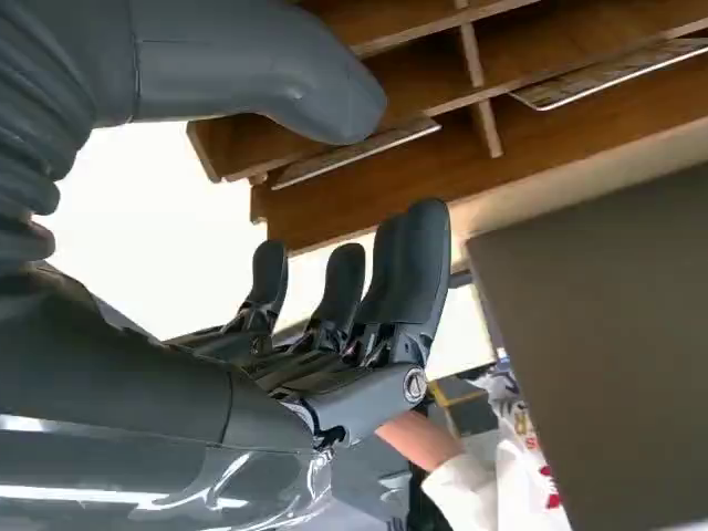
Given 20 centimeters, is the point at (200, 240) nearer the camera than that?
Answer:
no
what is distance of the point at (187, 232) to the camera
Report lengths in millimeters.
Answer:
373
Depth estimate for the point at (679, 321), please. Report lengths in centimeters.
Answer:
25.0
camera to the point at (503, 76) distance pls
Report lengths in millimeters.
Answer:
167
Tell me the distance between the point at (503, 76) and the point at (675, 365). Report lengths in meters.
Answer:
0.174
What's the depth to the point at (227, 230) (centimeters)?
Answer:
37.8
